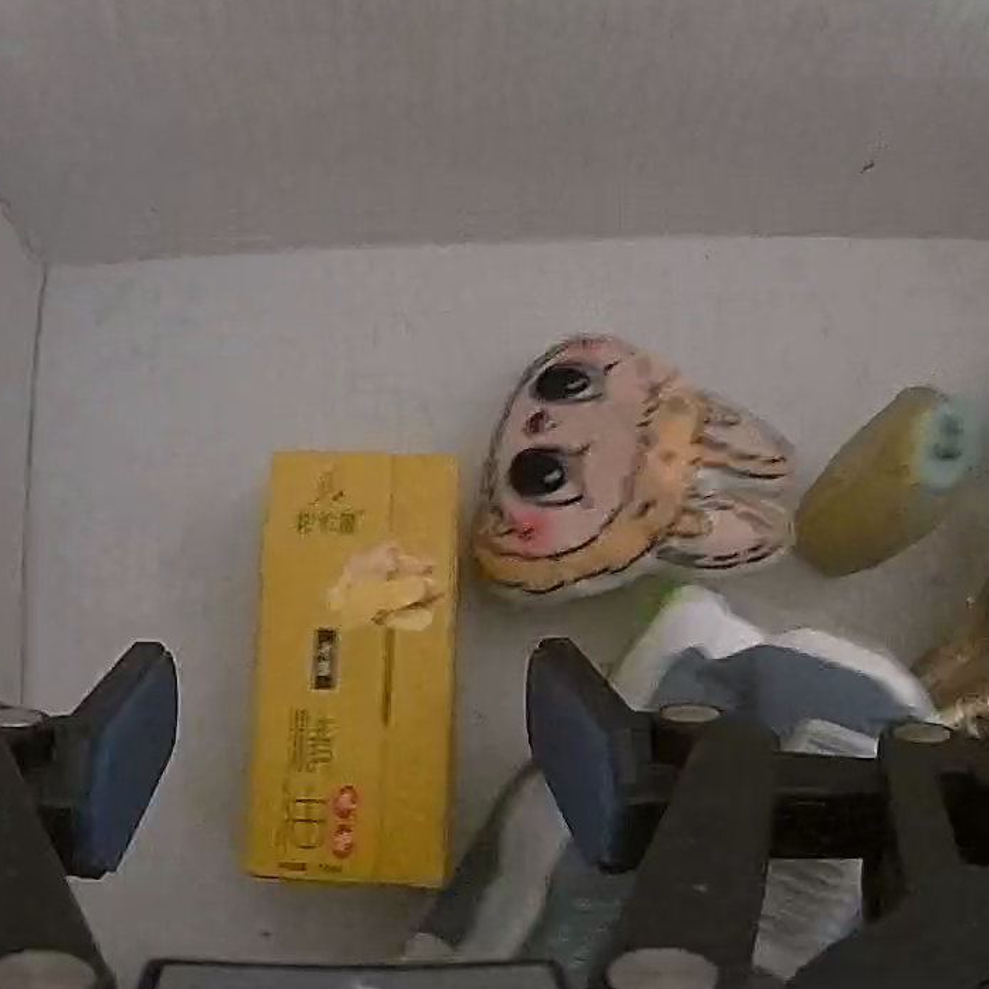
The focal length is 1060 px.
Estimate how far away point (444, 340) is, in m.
0.218
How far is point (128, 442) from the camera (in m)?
0.214
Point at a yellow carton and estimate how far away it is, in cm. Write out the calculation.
Location: (360, 533)
Opposite edges: (345, 882), (366, 453)
Apparent size = sqrt((366 - 345)**2 + (882 - 453)**2) = 430 px
Real size ~ 6.9 cm
Distance = focal length * real size / apparent size = 1060 * 6.9 / 430 = 17.0 cm
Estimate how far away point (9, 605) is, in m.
0.191
